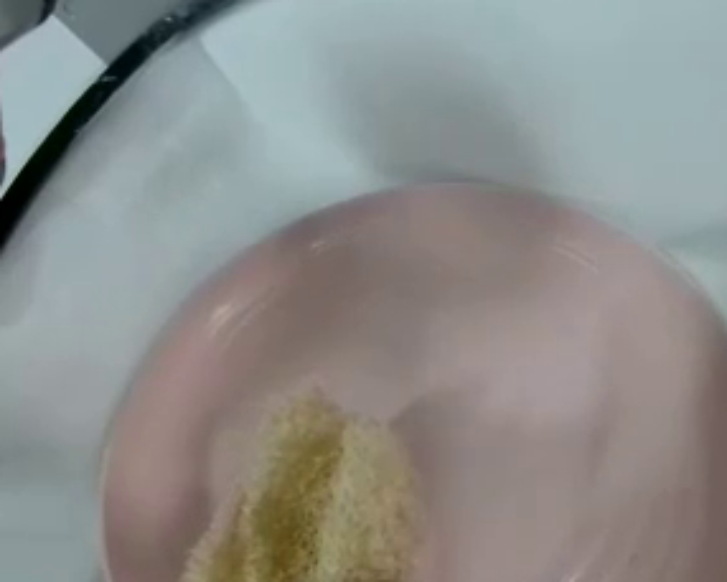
is pixel <563, 438> behind pixel <352, 110> depth-wise
Reply YES or NO. Answer: NO
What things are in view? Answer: A pink plate, a yellowish spongy object and a white surface with a black curved rim are in view.
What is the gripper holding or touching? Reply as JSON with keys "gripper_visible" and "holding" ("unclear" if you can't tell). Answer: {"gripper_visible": false, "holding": "unclear"}
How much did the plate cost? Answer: Can't tell from the photo.
Estimate how far from the lens the pink plate @ <560, 418> is. I need it in mm. Digits only. Answer: 138
